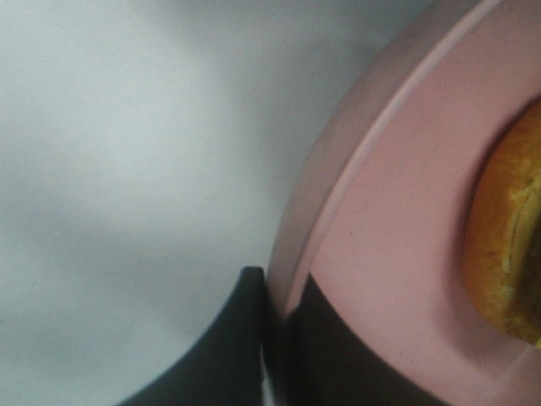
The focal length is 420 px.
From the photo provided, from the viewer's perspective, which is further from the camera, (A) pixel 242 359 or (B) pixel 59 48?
(B) pixel 59 48

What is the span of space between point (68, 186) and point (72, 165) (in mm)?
10

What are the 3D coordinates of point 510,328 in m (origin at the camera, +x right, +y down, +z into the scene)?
(0.076, 0.045, 0.134)

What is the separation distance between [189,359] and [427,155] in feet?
0.27

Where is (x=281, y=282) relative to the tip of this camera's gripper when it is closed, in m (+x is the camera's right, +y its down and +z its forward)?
(0.002, -0.010, -0.026)

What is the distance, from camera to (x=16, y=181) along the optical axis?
19.1 centimetres

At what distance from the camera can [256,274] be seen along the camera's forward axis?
0.11 metres

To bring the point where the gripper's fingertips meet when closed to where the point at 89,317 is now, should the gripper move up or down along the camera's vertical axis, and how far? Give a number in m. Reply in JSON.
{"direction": "down", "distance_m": 0.038}

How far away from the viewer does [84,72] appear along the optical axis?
190 mm

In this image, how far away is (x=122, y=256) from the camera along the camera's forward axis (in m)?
0.22

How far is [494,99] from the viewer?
0.387 feet

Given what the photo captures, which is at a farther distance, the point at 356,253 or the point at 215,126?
the point at 215,126

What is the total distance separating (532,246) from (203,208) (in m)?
0.16

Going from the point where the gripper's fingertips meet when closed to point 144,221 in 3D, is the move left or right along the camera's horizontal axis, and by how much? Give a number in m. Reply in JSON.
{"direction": "left", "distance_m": 0.066}

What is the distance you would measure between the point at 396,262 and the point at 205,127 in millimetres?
131

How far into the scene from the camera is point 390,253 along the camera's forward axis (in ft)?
0.41

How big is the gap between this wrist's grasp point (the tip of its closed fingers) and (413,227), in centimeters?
4.6

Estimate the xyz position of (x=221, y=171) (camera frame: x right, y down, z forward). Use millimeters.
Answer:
(-27, -8, 232)

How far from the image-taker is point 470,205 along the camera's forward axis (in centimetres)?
13.4

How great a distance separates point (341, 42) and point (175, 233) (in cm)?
14.2

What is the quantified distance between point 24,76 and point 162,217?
3.58 inches

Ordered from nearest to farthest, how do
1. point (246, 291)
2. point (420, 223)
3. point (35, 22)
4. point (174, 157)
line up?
point (246, 291) < point (420, 223) < point (35, 22) < point (174, 157)

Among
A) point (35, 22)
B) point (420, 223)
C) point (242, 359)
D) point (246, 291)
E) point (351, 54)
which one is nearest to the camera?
point (242, 359)

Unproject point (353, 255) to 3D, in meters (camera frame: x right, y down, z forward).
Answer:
(0.023, 0.019, 0.117)

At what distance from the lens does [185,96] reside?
21.2cm

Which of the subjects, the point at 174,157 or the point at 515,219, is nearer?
the point at 515,219

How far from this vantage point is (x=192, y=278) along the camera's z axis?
0.24 m
